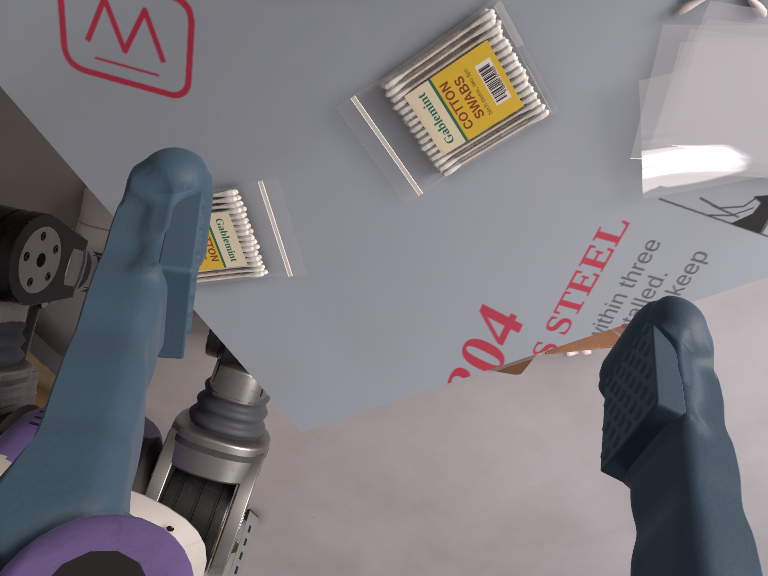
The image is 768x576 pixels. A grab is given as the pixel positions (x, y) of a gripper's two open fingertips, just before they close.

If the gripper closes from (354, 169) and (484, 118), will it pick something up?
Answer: No

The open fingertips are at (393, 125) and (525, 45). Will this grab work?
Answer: Yes

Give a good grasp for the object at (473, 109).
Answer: [[401, 137], [530, 53]]

